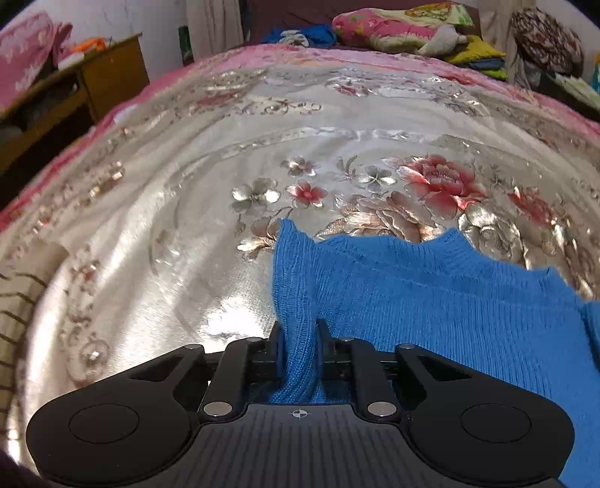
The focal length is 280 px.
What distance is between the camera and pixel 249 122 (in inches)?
14.48

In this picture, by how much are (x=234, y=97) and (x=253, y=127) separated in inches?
7.57

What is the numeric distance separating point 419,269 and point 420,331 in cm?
5.0

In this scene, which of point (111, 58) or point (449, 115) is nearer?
point (449, 115)

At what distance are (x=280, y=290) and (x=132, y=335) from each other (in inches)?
4.79

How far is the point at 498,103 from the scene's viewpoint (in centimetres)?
46.0

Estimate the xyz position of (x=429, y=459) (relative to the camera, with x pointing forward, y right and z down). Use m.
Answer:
(0.040, 0.025, 0.038)

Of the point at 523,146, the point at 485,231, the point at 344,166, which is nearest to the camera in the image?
the point at 485,231

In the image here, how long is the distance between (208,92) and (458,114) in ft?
1.71

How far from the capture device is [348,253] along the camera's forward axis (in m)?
0.18

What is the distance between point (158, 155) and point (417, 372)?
0.41m

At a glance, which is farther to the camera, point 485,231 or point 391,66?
point 391,66

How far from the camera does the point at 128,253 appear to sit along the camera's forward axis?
227 millimetres

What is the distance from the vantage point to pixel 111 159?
377 millimetres

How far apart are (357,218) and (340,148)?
0.12 metres

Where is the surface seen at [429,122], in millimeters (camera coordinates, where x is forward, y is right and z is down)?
(366, 200, -213)

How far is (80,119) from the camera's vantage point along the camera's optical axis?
0.77 meters

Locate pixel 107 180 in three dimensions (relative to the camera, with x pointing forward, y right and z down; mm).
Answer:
(333, -289, -119)

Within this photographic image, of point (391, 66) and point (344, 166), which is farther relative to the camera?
point (391, 66)

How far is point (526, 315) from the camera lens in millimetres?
156

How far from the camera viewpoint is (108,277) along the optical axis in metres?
0.21

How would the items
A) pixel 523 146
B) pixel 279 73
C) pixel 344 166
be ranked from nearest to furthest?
pixel 344 166 < pixel 523 146 < pixel 279 73

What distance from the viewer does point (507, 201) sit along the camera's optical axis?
259mm
